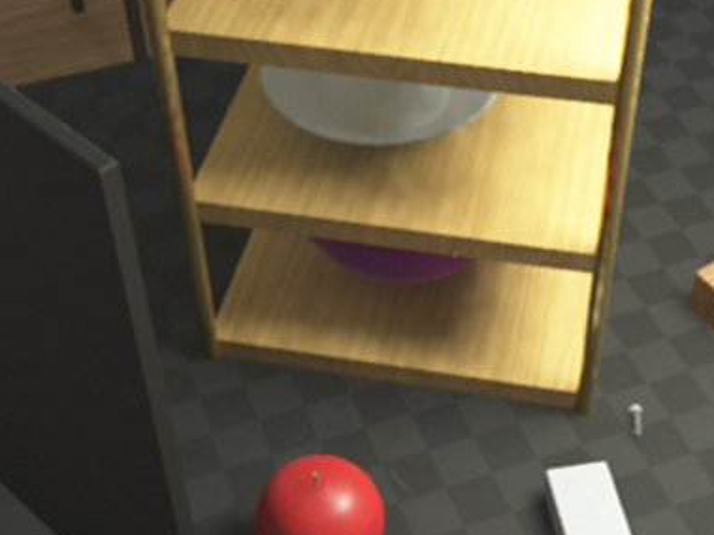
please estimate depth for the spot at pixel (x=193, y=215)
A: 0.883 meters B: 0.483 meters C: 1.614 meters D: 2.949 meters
A

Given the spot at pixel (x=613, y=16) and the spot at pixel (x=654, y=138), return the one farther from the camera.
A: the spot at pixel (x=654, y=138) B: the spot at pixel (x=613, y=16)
A

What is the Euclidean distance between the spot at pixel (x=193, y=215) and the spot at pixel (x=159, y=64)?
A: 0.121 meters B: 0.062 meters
A

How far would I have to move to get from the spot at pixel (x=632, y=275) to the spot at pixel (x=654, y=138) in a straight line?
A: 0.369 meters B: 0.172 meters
B

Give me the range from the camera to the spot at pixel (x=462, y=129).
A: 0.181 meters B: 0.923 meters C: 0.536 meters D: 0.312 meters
B

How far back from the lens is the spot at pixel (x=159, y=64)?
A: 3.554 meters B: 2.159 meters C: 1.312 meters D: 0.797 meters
D

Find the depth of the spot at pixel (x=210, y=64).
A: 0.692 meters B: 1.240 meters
B

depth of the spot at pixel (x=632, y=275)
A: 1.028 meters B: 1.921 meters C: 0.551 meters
A

